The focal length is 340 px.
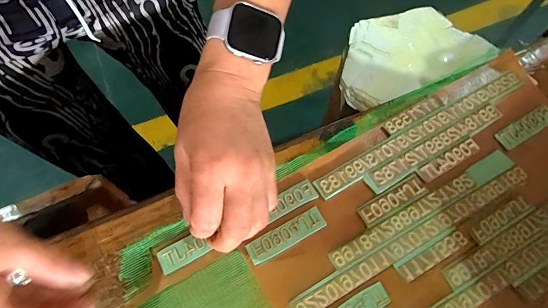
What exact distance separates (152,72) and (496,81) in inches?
19.29

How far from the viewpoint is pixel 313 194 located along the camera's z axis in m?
0.314

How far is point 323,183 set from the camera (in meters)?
0.318

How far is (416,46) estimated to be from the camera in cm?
75.9

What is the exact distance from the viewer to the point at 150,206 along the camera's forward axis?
31.3cm

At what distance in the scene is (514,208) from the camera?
30.7 cm

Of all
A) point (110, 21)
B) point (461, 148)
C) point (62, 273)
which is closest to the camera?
point (62, 273)

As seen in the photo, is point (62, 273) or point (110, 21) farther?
point (110, 21)

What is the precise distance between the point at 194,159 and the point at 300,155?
13.4 cm

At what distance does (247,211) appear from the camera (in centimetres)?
23.7

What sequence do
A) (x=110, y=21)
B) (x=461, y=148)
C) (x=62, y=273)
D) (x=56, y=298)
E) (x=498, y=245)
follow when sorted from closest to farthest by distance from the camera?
(x=62, y=273) → (x=56, y=298) → (x=498, y=245) → (x=461, y=148) → (x=110, y=21)

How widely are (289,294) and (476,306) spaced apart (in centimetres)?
15.0

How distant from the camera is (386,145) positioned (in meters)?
0.335

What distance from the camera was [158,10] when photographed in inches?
18.96

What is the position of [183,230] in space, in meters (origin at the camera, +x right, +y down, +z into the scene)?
(-0.082, 0.069, 0.305)

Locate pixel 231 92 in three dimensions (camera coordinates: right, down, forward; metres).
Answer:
(-0.032, -0.046, 0.248)

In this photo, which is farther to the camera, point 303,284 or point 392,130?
point 392,130

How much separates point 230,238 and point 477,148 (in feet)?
0.857

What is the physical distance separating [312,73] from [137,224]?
109.5cm

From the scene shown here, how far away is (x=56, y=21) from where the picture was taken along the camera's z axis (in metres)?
0.399

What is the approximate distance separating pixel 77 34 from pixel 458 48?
746mm

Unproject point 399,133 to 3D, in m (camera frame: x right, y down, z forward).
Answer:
(0.127, -0.021, 0.341)

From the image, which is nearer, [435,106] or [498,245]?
[498,245]
